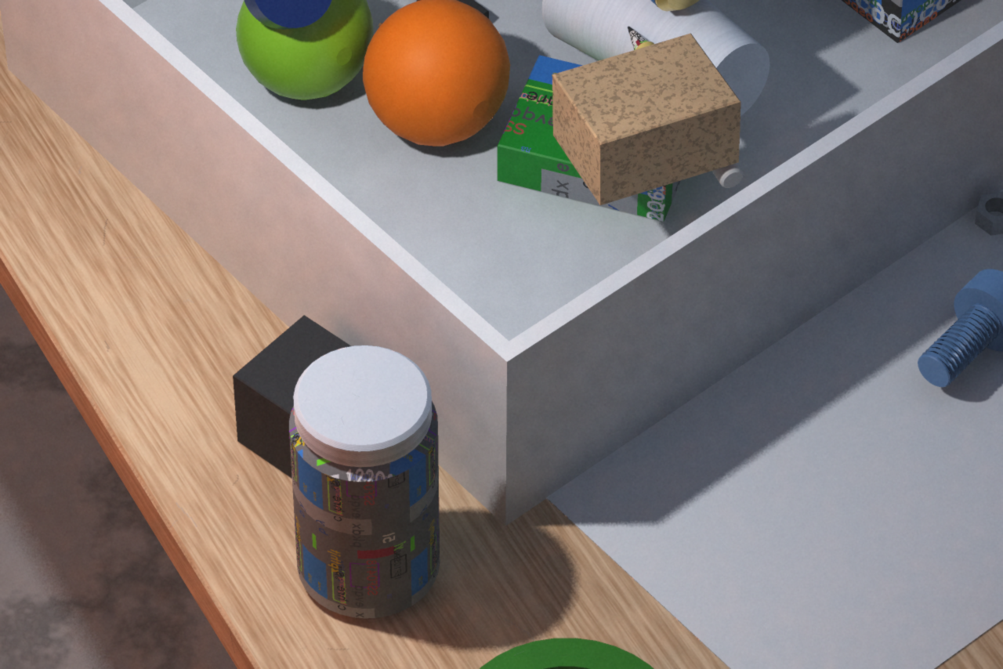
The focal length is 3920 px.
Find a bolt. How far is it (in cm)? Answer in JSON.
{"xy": [968, 330], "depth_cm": 190.2}
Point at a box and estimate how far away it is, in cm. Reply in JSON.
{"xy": [646, 118], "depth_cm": 186.6}
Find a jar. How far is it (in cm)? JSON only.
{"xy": [365, 482], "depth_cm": 173.8}
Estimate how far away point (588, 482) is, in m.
1.874
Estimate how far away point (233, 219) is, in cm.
192.6
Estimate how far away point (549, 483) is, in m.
1.862
